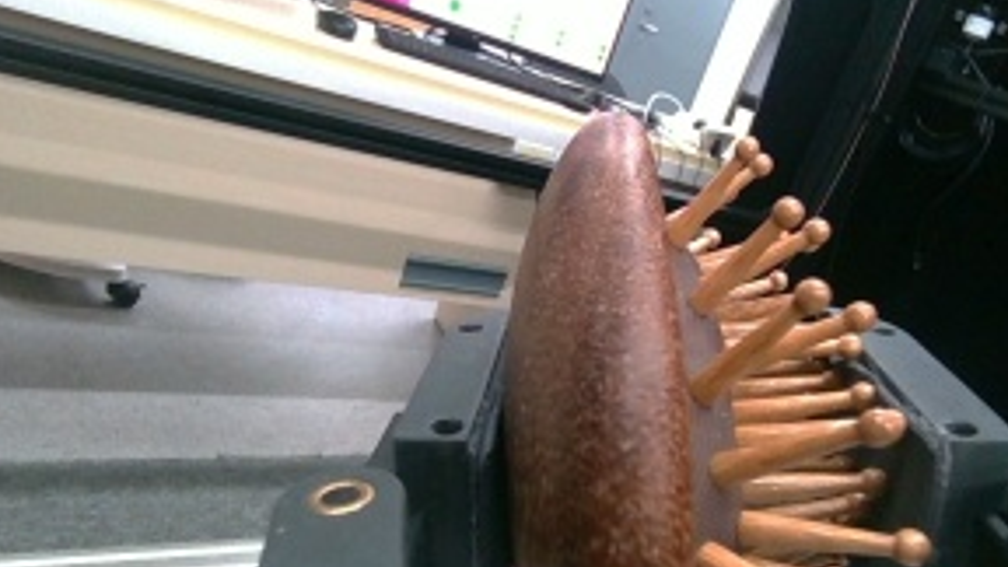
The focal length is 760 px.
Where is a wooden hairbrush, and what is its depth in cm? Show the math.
Location: (719, 509)
Edge pixels: (509, 430), (904, 424)
Apparent size = √((904 - 509)² + (430 - 424)²) = 395 px
Physical size ≈ 4.2 cm
Distance = focal length · physical size / apparent size = 760 · 4.2 / 395 = 8.1 cm
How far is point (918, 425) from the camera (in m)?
0.08
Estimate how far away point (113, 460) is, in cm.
125.4
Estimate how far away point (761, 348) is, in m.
0.09
